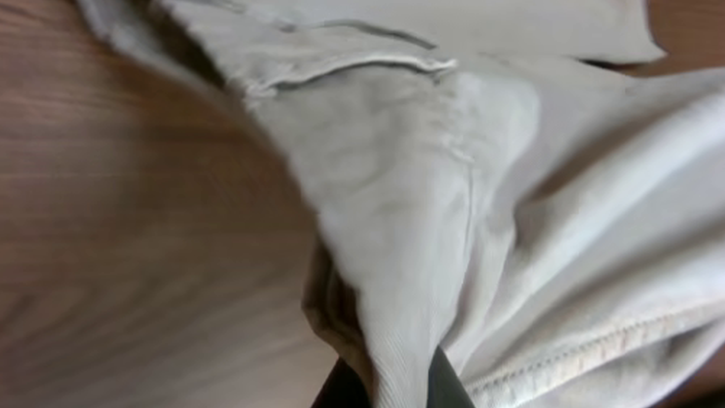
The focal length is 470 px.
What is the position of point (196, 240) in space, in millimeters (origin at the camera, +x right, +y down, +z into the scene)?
(-102, 23, 299)

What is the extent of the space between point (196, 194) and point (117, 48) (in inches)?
3.74

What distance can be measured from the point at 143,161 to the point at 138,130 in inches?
0.71

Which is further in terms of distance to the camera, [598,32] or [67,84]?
[598,32]

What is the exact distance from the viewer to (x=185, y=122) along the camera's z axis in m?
0.296

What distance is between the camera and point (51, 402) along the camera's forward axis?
26.8 centimetres

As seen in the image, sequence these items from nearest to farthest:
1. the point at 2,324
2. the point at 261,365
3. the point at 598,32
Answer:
1. the point at 2,324
2. the point at 261,365
3. the point at 598,32

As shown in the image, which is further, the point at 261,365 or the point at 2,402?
the point at 261,365

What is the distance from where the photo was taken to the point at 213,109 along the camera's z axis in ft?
0.994

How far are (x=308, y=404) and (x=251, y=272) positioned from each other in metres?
0.101

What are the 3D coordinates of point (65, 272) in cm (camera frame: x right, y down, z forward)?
(-16.4, 3.8, 27.1)

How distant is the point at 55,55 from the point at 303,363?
0.238 m

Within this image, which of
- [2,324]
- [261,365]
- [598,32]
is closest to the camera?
[2,324]

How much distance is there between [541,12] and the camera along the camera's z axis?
415 mm

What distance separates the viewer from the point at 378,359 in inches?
3.02

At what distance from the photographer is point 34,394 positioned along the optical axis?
265 millimetres

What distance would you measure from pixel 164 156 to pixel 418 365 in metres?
0.256

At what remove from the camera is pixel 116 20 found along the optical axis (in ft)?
0.910

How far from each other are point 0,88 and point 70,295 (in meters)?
0.116

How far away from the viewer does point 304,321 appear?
1.071 ft

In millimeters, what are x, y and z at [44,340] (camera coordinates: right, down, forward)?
(-173, 74, 267)

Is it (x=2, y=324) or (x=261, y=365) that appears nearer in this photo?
(x=2, y=324)

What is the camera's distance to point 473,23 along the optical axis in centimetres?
38.3
